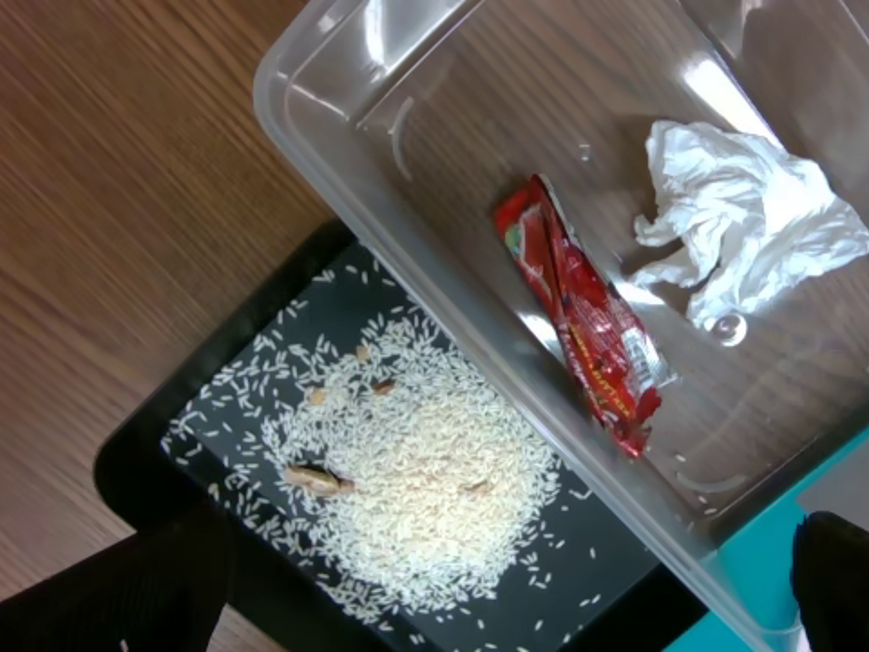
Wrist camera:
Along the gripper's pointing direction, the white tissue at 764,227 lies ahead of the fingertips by 169 mm.
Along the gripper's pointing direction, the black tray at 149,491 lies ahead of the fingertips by 157 mm.
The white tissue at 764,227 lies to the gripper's right.
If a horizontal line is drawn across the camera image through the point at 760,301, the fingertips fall below it.
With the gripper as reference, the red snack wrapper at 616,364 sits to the right.
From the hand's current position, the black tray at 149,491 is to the left.
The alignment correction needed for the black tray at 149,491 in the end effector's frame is 186 mm left and 132 mm down.
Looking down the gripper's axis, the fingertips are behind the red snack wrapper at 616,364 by 176 mm.
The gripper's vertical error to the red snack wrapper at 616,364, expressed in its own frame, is 69 mm down.
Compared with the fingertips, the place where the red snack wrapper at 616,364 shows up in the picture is higher.
